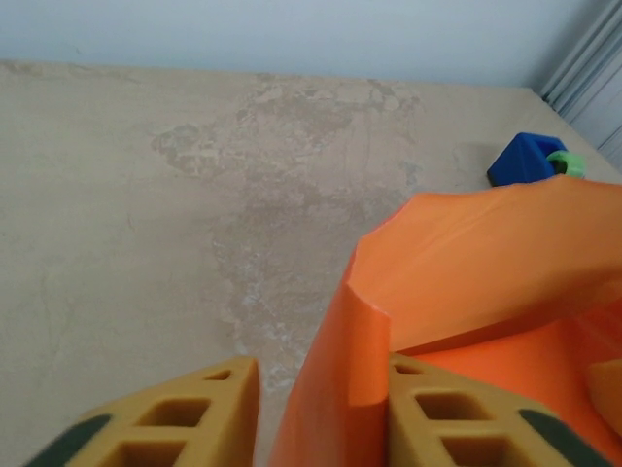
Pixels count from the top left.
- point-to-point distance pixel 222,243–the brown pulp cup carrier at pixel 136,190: not in the image
